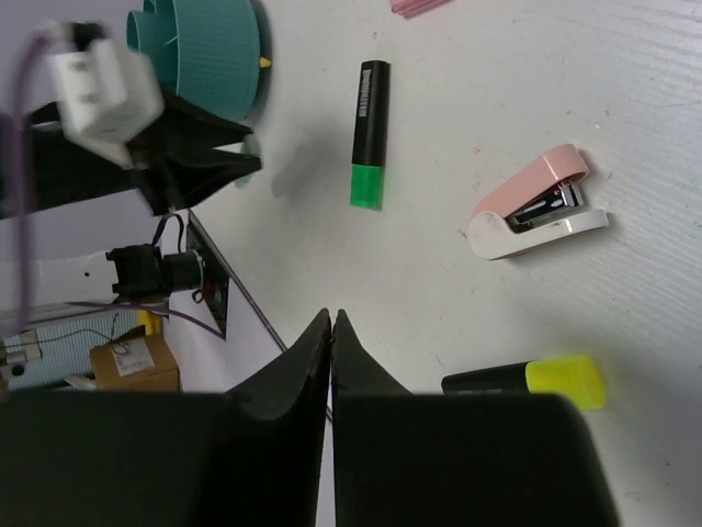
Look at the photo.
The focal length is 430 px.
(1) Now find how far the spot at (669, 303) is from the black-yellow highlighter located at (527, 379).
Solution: 77 mm
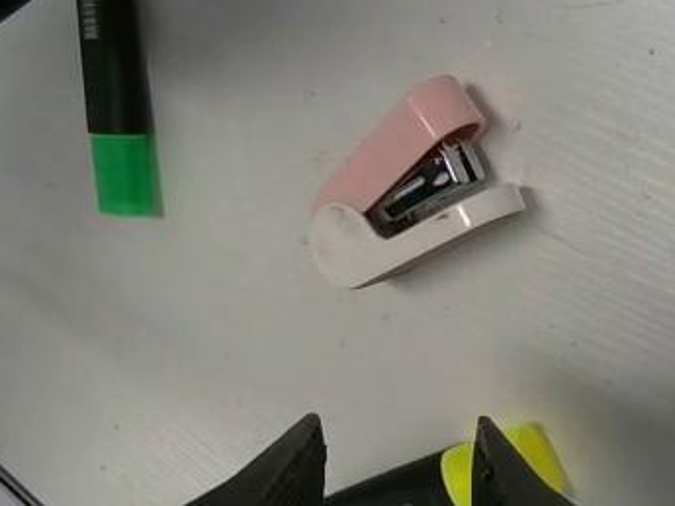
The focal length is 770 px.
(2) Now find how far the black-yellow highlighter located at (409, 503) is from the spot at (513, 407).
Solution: 50 mm
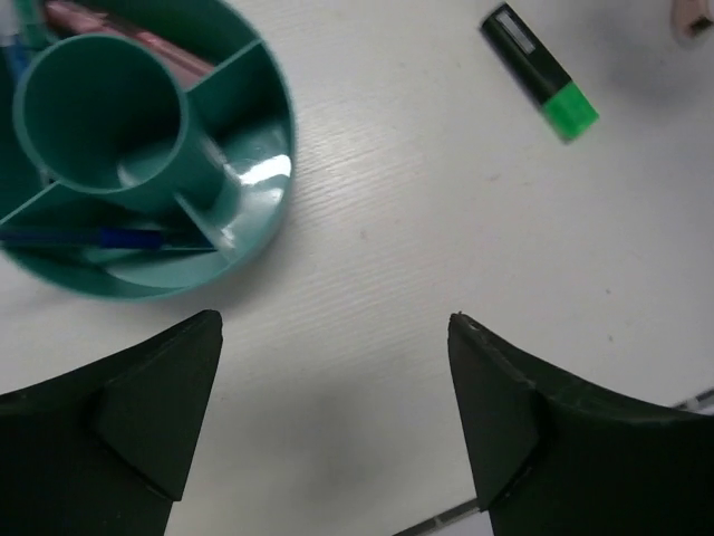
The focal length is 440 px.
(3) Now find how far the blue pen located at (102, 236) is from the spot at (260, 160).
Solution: 102 mm
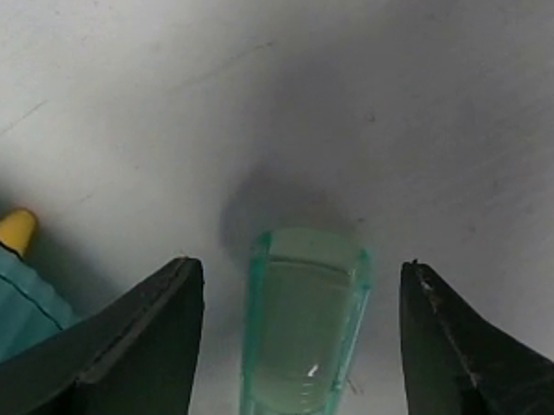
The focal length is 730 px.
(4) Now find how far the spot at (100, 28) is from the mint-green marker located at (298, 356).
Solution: 86 mm
